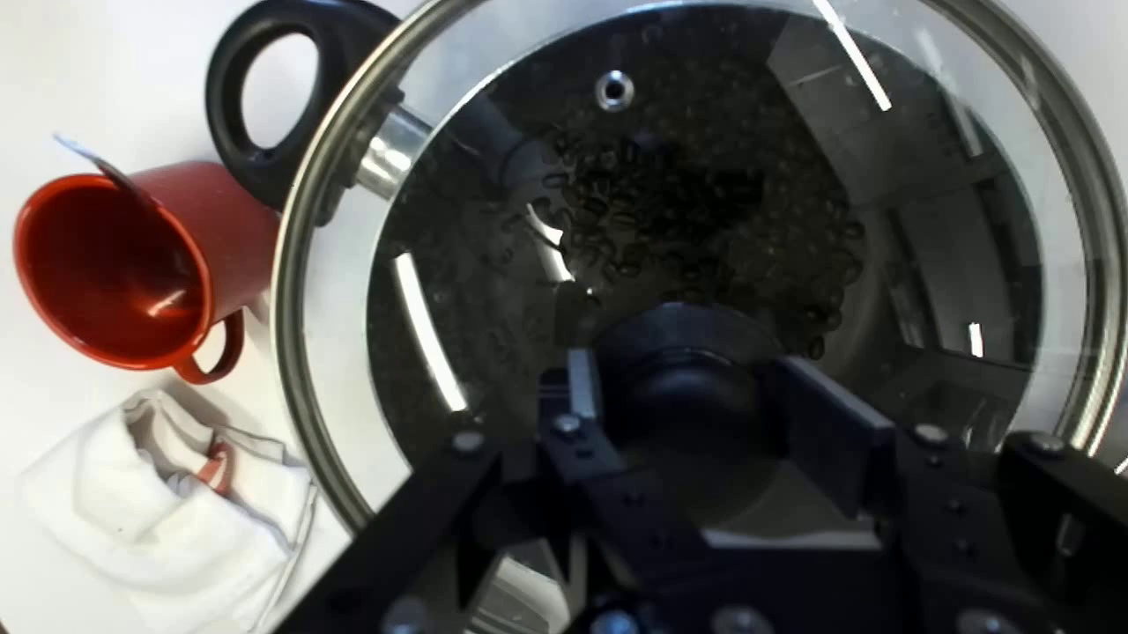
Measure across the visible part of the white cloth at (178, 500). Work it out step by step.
True size: about 16.2 cm
Edge pixels: (92, 420), (279, 594)
Apparent size = sqrt((279 - 92)^2 + (594 - 420)^2) = 255 px
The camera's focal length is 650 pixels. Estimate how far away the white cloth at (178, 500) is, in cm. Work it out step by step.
Depth = focal length * true size / apparent size = 650 * 16.2 / 255 = 41.3 cm
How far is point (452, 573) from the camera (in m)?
0.10
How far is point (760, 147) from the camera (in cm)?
19.7
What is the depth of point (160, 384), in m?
0.40
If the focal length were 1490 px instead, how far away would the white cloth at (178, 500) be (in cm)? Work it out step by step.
Depth = focal length * true size / apparent size = 1490 * 16.2 / 255 = 94.7 cm
